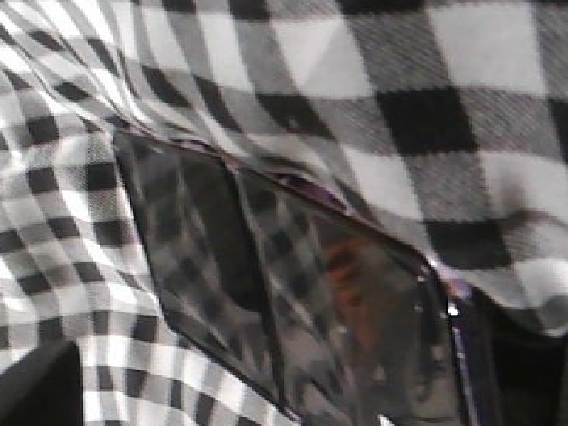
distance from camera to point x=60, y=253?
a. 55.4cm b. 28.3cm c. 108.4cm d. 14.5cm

b.

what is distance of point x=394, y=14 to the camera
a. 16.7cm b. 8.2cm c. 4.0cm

b.

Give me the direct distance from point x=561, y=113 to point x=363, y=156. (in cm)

2.9cm

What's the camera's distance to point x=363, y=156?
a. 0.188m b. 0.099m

b.

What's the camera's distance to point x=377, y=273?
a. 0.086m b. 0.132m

b.

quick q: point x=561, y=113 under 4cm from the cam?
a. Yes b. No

b.

